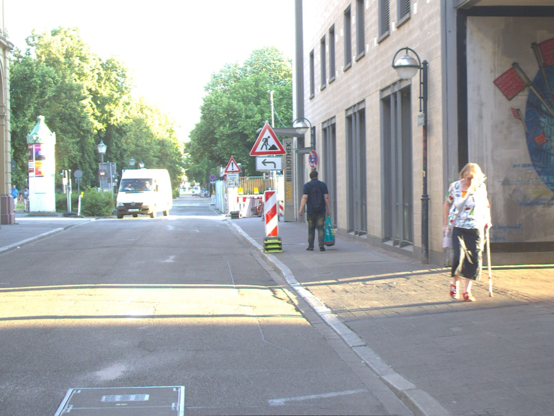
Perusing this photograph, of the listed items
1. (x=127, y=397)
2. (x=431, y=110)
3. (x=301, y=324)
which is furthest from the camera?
(x=431, y=110)

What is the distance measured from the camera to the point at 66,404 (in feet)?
27.8

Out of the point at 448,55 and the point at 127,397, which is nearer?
the point at 127,397

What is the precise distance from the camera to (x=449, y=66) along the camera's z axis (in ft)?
64.1

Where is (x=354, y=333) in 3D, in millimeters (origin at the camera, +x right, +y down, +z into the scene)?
(811, 1303, 12422)

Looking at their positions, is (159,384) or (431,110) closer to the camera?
(159,384)

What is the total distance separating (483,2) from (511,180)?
2934 mm

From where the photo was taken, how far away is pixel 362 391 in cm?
909

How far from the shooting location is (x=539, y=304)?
13669 millimetres

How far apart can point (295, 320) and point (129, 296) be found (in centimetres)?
374

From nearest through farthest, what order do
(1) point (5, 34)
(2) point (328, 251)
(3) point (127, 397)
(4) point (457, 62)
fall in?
(3) point (127, 397)
(4) point (457, 62)
(2) point (328, 251)
(1) point (5, 34)

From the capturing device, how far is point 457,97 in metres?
19.2

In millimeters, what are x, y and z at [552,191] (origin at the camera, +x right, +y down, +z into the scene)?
(4515, -259, 19379)

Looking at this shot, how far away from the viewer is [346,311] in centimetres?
1461

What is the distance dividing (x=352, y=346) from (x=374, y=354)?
0.63 meters

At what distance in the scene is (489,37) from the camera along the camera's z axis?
1923 centimetres

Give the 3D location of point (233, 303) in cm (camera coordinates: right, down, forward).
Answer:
(-58, 127, 1594)

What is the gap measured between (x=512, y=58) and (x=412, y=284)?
4.44 metres

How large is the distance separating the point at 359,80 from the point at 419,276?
13.5 meters

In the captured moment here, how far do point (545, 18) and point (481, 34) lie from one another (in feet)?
3.57

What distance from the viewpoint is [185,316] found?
14.2 m

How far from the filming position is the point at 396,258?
74.2 feet

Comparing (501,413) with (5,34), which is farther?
(5,34)
